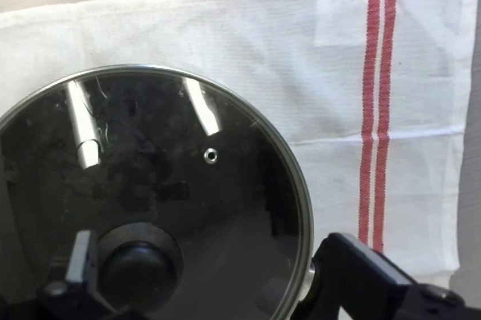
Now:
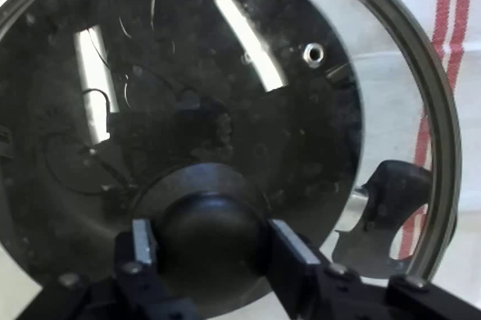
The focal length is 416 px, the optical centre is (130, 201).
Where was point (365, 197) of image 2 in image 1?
[313, 271]
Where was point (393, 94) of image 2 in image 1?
[334, 174]
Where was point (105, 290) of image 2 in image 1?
on the gripper
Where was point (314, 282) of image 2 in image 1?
on the gripper
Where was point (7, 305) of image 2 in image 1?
out of view
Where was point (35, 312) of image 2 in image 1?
on the gripper
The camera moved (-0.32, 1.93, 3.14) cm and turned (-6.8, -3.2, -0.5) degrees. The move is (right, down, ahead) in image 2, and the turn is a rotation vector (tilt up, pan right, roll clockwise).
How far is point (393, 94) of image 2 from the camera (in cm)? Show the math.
In image 1: (334, 174)
Lens distortion: small
With the camera's turn undone = (334, 174) rotated by (6.8, 3.2, 0.5) degrees = (367, 124)
Disparity in y = 124 - 94 = 30 px
Pixels from centre = 124 - 201 = -77 px
Depth = (focal length * move down - pixels from centre * move ahead) / disparity = (416 * 1.93 - (-77) * 3.14) / 30 = (802.88 - (-241.78)) / 30 = 1044.66 / 30 = 34.8 cm
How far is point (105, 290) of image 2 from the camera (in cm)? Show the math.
In image 1: it moves with the camera, so can't triangulate
Depth ~ 12.3 cm
